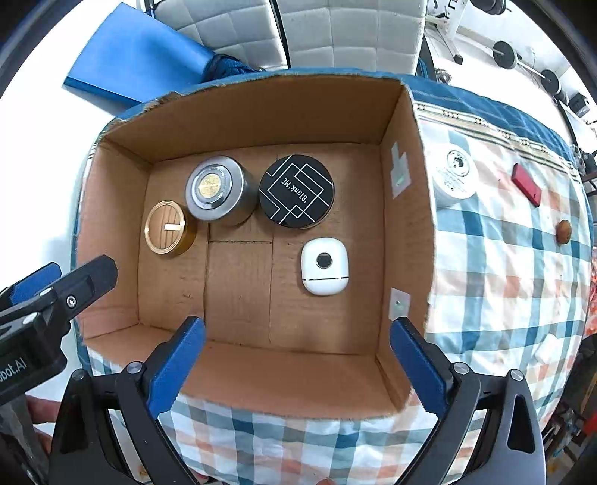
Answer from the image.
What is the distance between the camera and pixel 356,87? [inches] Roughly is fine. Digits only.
6

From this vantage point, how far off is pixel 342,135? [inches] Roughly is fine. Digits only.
9

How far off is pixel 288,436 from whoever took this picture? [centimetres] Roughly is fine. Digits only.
23

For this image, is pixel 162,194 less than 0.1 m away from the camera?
No.

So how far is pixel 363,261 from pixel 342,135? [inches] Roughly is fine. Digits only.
5

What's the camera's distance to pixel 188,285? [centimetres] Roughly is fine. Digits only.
26

